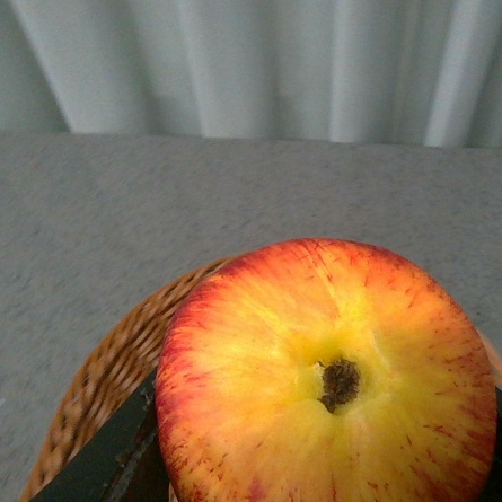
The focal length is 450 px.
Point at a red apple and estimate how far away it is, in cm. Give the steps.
Location: (327, 405)
Endpoints: (156, 390), (494, 390)
Span in the image = 494 - 156 = 338 px
Real span ~ 5.6 cm
Depth = focal length * real span / span in the image = 450 * 5.6 / 338 = 7.5 cm
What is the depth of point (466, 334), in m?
0.076
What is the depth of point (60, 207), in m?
0.465
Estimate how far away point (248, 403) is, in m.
0.070
